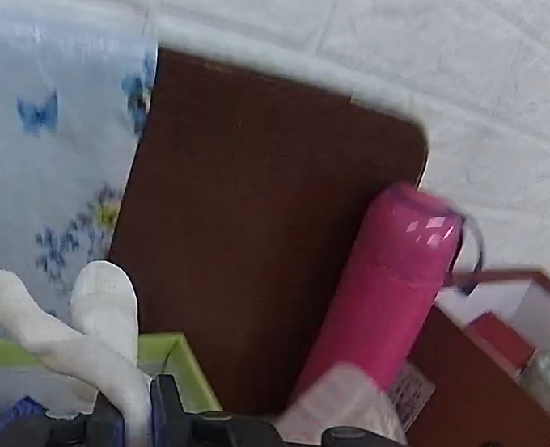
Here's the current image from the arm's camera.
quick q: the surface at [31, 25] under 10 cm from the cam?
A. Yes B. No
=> B
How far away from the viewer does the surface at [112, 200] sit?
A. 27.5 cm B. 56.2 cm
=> A
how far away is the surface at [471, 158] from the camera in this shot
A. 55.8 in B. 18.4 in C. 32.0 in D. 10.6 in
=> B
